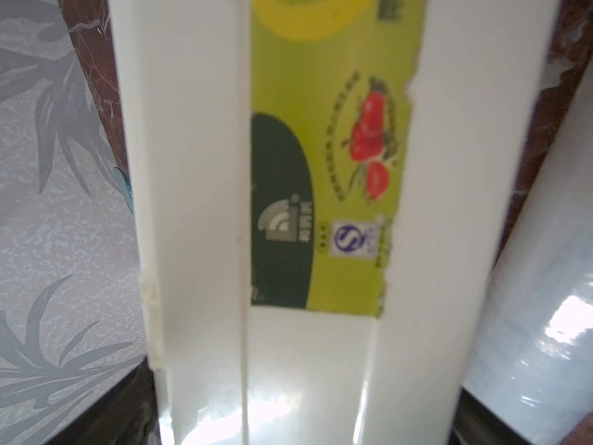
The side offset from the fingertips to the translucent plastic wrap roll located at (563, 334) works out to 126 mm right.
Depth-wise, along the approach, the translucent plastic wrap roll located at (563, 334) lies in front of the fingers by 22 mm.
